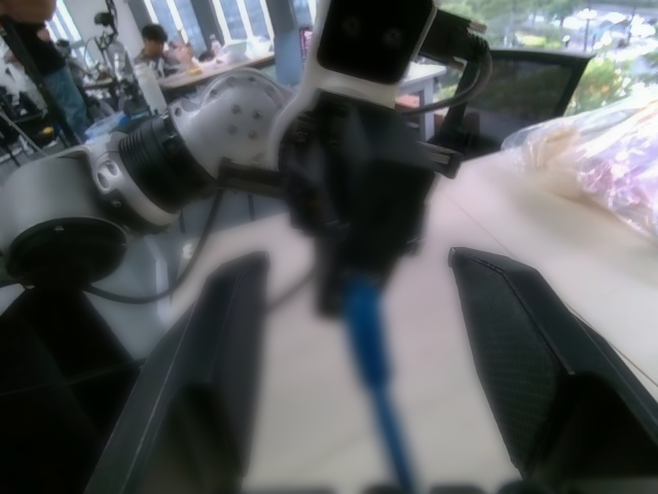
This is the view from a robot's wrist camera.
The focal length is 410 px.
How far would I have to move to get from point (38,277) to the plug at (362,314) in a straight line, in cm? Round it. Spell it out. Twenty-one centimetres
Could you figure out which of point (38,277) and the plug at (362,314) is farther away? Point (38,277)
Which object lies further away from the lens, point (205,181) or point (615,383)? Point (205,181)
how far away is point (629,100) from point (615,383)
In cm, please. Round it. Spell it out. Fifty-six centimetres
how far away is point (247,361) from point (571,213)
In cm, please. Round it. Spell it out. Fifty-two centimetres
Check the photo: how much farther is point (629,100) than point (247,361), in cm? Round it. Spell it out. Forty centimetres
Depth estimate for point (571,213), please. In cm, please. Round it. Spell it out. Forty-eight centimetres
